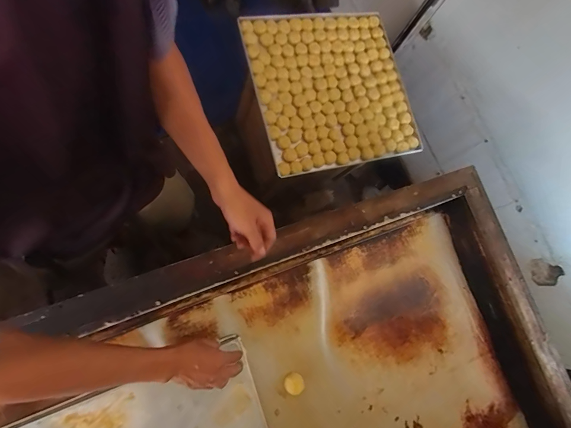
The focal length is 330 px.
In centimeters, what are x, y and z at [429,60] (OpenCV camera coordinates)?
(57.5, -61.2, 131.3)

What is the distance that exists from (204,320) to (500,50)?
3.902 ft

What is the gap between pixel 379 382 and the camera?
2.428ft

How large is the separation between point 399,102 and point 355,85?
0.521ft

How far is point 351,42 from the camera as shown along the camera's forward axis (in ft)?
3.576

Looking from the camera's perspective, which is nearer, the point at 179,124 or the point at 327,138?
the point at 179,124

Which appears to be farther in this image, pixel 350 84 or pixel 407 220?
pixel 350 84

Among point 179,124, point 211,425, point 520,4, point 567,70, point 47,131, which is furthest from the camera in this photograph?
point 520,4

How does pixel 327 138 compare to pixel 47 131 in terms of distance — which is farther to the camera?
pixel 327 138

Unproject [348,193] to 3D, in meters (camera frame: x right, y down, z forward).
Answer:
(0.319, -0.103, 1.658)

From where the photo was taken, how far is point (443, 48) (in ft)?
4.094

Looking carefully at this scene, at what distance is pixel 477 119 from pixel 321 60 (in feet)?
1.998

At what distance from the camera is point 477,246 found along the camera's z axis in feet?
2.684

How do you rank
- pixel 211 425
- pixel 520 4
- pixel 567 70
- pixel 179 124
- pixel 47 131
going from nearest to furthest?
pixel 47 131 → pixel 179 124 → pixel 211 425 → pixel 567 70 → pixel 520 4

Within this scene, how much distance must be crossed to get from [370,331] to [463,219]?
0.367 metres

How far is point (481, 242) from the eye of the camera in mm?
809

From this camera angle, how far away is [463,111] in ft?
4.026

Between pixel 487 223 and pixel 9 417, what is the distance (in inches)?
41.32

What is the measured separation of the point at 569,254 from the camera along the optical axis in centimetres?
101.6

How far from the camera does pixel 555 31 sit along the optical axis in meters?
0.883

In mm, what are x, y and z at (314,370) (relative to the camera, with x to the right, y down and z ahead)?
(63, 336, 714)

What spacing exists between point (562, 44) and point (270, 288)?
3.285 feet

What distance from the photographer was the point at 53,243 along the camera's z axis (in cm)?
47.1
